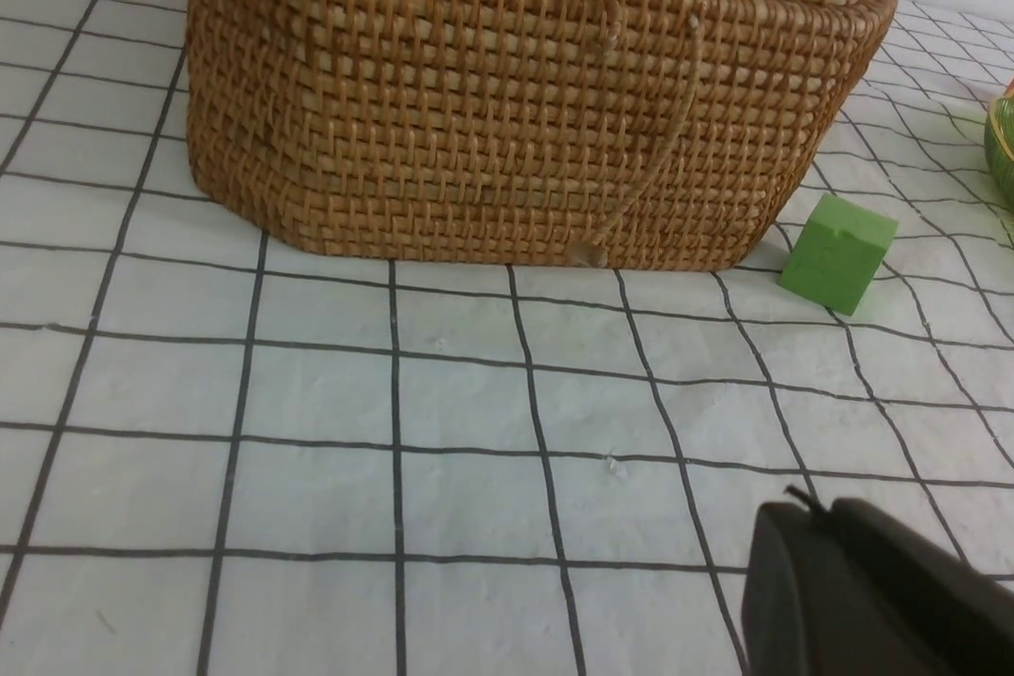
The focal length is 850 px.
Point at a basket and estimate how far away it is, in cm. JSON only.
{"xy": [520, 132], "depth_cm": 30.7}
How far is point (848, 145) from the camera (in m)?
0.524
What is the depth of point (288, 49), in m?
0.273
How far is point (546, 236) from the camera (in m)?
0.341
